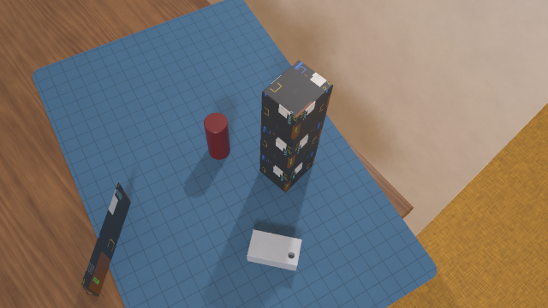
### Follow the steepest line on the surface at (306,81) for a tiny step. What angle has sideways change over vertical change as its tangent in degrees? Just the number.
90

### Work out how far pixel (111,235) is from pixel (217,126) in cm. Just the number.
20.5

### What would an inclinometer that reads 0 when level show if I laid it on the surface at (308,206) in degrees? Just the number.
0

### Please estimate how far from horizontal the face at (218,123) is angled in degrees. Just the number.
0

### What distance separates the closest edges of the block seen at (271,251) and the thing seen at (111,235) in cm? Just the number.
18.4

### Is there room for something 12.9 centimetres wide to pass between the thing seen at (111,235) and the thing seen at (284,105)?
yep

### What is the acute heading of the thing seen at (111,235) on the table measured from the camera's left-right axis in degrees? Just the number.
80

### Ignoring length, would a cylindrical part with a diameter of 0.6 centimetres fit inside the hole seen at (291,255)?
yep

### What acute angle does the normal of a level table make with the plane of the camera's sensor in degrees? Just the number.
62

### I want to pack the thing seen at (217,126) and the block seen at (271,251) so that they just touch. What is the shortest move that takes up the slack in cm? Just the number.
13.1

